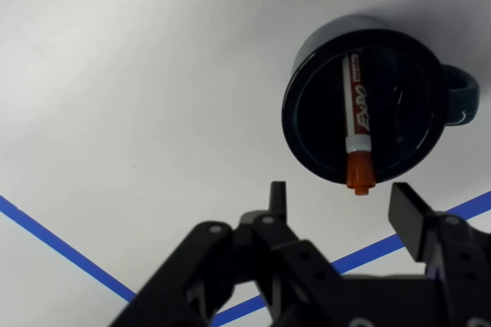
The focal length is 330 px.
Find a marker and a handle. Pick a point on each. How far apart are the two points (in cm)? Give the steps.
Marker: pixel (360, 180), depth ~ 21.8 cm
Handle: pixel (463, 86), depth ~ 22.4 cm
Difference in the image plane ~ 9.4 cm
Depth difference = 22.4 - 21.8 = 0.6 cm
Distance = sqrt(difference in the image plane**2 + depth difference**2) = sqrt(9.4**2 + 0.6**2) = 9.4 cm
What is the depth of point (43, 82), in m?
0.305
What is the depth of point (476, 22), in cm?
25.8
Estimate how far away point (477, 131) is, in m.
0.304
